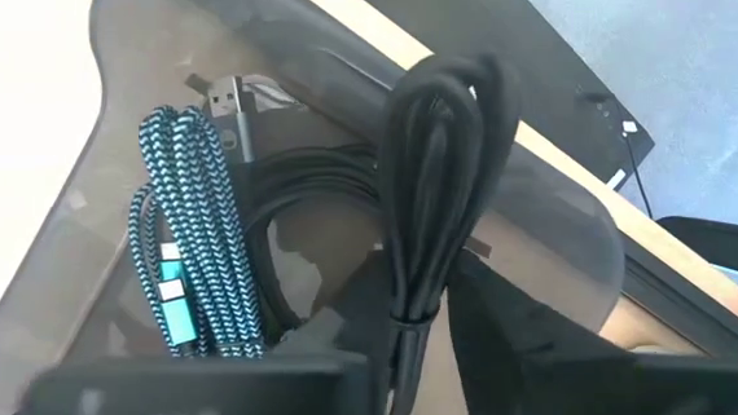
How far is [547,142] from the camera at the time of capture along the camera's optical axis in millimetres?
173

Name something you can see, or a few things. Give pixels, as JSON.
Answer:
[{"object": "black coiled cable", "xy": [438, 163]}, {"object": "teal braided cable", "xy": [192, 228]}]

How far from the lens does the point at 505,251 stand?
186mm

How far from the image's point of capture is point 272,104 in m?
0.161

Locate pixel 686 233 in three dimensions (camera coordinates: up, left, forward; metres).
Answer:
(-0.017, -0.206, 0.272)

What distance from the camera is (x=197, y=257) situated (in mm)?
132

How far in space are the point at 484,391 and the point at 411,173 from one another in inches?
1.78

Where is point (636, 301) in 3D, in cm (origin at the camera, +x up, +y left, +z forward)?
(-4.4, -12.6, 19.9)

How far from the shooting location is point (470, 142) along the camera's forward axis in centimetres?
8.8

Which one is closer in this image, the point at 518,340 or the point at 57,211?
the point at 518,340

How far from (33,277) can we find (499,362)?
17.8 centimetres

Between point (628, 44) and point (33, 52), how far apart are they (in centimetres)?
131.2

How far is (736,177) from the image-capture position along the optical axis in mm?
1220

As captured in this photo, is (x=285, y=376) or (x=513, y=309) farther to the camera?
(x=513, y=309)

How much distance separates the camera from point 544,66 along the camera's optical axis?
55.4 centimetres

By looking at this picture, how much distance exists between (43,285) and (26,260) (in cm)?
1.1

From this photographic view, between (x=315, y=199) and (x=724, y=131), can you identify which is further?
(x=724, y=131)

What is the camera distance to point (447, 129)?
0.089 meters
